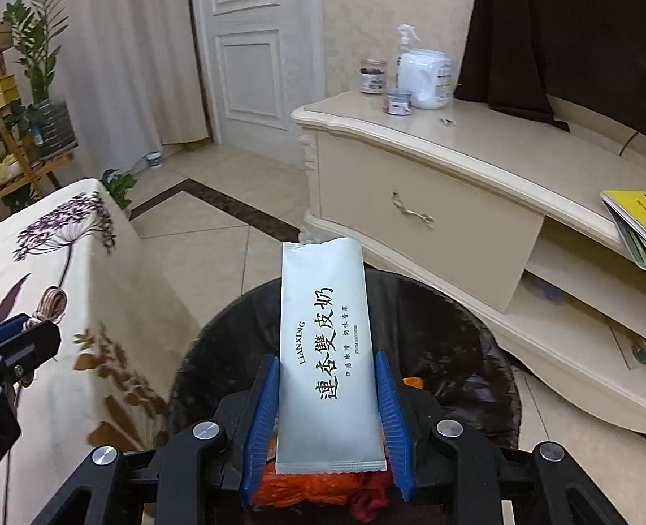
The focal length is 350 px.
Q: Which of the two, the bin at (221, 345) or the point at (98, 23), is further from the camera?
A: point at (98, 23)
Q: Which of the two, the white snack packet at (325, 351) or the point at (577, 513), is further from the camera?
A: white snack packet at (325, 351)
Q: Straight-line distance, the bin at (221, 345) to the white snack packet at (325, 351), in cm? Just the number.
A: 20.9
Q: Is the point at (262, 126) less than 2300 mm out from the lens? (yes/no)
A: Yes.
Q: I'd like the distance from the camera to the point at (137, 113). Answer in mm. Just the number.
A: 1694
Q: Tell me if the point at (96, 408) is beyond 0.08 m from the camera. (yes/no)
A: Yes.
